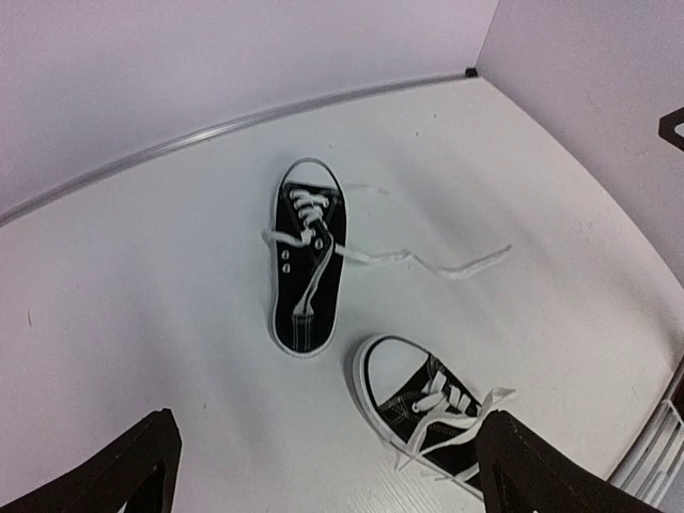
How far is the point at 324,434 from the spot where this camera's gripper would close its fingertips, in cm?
25.7

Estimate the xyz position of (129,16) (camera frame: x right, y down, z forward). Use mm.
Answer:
(-266, -306, 357)

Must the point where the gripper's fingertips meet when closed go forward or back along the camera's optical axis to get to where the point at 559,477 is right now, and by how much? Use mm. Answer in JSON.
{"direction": "back", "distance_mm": 38}

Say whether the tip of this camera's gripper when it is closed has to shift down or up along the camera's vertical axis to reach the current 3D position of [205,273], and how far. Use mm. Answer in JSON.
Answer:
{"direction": "up", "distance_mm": 25}

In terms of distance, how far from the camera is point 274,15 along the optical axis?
0.467m

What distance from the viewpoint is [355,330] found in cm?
38.2

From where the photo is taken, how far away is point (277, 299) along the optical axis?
360 mm

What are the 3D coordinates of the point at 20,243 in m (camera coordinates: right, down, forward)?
(-0.453, -0.010, 0.394)

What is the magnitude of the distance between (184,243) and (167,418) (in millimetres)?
362

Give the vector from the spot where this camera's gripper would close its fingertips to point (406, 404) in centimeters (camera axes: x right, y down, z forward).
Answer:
(6.7, 8.8, 21.2)

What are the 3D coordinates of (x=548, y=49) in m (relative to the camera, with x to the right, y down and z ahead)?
(0.453, -0.420, 0.590)

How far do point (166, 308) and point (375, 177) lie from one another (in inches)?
12.93

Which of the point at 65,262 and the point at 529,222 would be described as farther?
the point at 529,222

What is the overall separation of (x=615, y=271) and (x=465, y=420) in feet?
1.306

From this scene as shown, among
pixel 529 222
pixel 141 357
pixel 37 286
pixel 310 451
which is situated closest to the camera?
pixel 310 451

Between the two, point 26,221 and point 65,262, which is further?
point 26,221

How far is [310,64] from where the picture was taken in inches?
22.62

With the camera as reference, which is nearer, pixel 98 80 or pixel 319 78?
pixel 98 80

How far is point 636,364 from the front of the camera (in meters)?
0.376

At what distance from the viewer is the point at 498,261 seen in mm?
451

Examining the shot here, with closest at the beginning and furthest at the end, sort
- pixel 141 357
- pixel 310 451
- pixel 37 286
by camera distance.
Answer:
pixel 310 451 → pixel 141 357 → pixel 37 286

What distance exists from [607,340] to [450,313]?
25.1 cm

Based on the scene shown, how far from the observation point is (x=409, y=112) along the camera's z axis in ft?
2.014

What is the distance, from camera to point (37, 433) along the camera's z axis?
0.269 m

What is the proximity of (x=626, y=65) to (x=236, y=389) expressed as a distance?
0.803 metres

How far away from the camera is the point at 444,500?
11.29 inches

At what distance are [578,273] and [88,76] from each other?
75.7 cm
